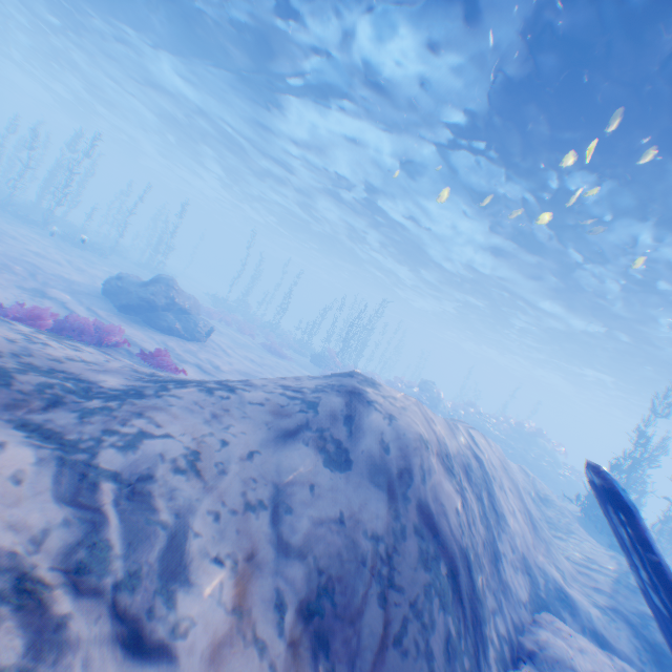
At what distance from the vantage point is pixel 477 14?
28.4 ft

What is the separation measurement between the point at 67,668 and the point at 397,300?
56.7m

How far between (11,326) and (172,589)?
5271 mm

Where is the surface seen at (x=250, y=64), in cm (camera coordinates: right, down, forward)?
(-396, -1257, 1555)

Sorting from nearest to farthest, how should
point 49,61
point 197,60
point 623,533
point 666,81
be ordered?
point 623,533 → point 666,81 → point 197,60 → point 49,61

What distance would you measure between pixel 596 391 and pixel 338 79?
49081mm

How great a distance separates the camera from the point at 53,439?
3.06 m

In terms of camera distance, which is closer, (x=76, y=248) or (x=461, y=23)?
(x=461, y=23)

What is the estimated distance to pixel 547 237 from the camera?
1658cm

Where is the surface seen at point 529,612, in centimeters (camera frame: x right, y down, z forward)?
(346, 495, 601)

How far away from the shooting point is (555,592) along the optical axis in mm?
6852

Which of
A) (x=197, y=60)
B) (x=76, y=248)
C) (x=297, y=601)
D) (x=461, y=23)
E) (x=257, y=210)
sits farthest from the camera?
(x=257, y=210)

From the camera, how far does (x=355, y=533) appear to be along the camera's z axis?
3.67 m

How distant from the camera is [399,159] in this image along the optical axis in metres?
16.7

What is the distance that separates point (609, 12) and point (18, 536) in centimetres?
1264

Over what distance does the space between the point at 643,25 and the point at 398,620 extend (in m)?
11.9

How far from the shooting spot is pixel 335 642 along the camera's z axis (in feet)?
9.96

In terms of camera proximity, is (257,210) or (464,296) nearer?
(464,296)

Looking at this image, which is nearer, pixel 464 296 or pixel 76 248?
pixel 76 248

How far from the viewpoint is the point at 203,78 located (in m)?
19.0

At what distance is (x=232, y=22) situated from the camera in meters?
13.5

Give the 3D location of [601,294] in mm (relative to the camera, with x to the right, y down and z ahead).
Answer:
(15165, -2372, 19219)

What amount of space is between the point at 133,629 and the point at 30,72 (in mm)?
57249
